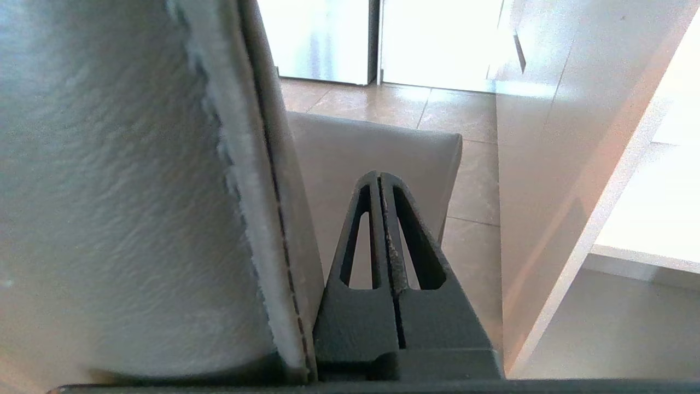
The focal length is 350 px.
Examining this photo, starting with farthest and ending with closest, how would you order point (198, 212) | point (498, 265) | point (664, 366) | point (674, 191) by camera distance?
1. point (498, 265)
2. point (664, 366)
3. point (674, 191)
4. point (198, 212)

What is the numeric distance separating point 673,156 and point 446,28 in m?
1.638

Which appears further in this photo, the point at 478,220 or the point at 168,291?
the point at 478,220

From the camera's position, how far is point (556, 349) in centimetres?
70.4

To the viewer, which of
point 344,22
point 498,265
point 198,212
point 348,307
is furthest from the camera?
point 344,22

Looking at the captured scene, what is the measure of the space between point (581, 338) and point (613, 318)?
0.099 metres

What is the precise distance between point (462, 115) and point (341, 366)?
1.977m

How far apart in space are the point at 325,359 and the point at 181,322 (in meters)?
0.027

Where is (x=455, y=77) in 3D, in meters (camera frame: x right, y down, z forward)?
(0.611, -0.722, 2.110)

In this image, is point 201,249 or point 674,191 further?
point 674,191

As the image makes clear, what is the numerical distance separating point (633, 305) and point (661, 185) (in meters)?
0.387

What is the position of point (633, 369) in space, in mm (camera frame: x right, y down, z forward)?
(529, 325, 657)

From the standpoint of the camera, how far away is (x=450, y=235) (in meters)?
1.133

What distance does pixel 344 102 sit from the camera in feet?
6.724

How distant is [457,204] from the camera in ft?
4.138

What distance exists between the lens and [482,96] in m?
2.085

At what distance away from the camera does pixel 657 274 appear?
792 millimetres

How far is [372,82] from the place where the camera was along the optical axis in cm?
227.0

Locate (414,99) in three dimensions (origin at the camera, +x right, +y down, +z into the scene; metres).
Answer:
(0.358, -0.571, 2.058)

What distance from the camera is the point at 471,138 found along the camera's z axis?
1669 millimetres

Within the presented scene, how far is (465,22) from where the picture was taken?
1918 mm

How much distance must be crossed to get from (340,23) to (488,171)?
1.296 m

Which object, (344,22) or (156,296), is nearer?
(156,296)
